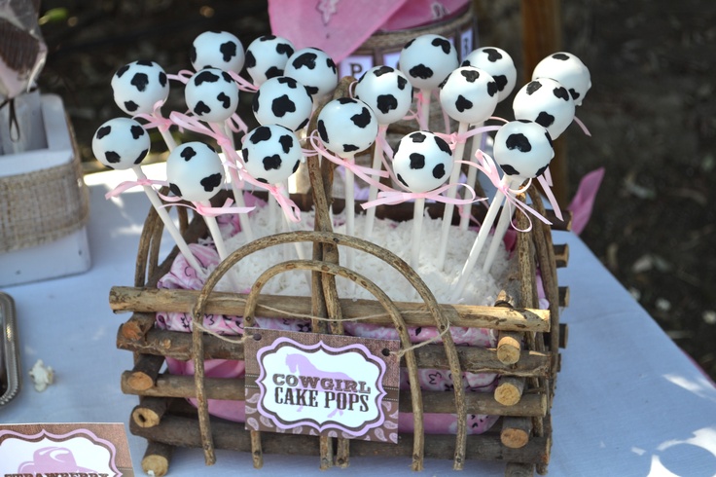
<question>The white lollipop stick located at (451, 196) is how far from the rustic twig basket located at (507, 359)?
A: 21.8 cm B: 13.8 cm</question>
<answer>B</answer>
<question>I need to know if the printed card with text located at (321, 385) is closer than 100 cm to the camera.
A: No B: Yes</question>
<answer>B</answer>
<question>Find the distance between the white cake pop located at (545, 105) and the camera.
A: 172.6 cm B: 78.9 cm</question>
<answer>B</answer>
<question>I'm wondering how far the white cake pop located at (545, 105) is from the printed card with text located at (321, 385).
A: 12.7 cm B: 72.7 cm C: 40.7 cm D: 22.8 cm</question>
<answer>D</answer>
